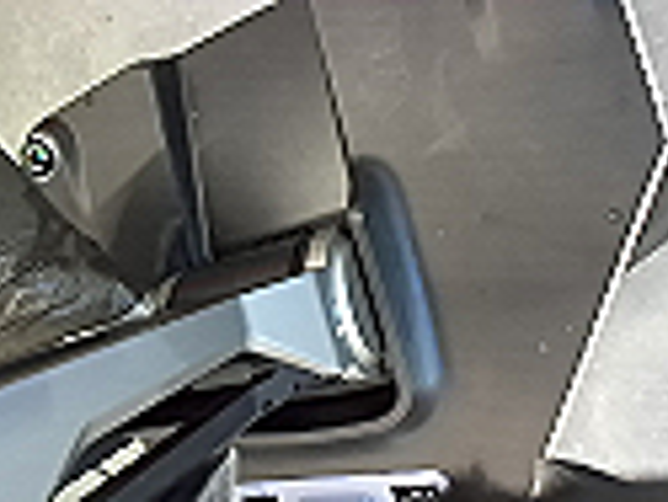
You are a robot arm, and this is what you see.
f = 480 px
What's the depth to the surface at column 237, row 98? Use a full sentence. The distance between the lens and the surface at column 237, row 98 is 518 mm.
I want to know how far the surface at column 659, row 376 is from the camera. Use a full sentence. The z-distance from the camera to the surface at column 659, row 376 is 619 mm.
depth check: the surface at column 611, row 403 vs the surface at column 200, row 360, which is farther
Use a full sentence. Between the surface at column 611, row 403 and the surface at column 200, row 360, the greater distance from the camera belongs to the surface at column 611, row 403.
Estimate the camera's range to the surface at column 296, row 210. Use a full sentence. The image puts the surface at column 296, row 210 at a depth of 472 mm.
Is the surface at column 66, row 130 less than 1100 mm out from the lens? yes
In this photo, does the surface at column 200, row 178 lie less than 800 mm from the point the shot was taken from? yes
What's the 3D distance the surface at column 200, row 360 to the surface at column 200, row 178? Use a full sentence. The actual distance between the surface at column 200, row 360 and the surface at column 200, row 178 is close to 327 mm.
